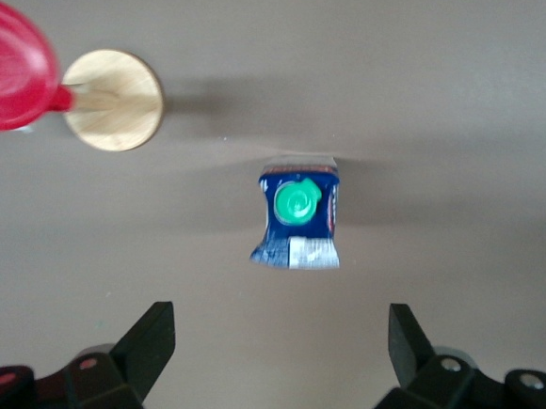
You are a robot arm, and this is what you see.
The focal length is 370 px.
how far from the tree seen at [116, 101] are the gripper tips right now
Measure in cm. A rough figure will do. Say it as you would aloud.
Answer:
Forty centimetres
how far from the red cup seen at [19, 65] are the gripper tips right now
Measure in cm. A rough figure will do. Say it as you would aloud.
Answer:
Nineteen centimetres
how far from the milk seen at [299, 222] are the gripper tips right now
Measure in cm. A rough figure will do. Say it as you would aloud.
Answer:
Twelve centimetres
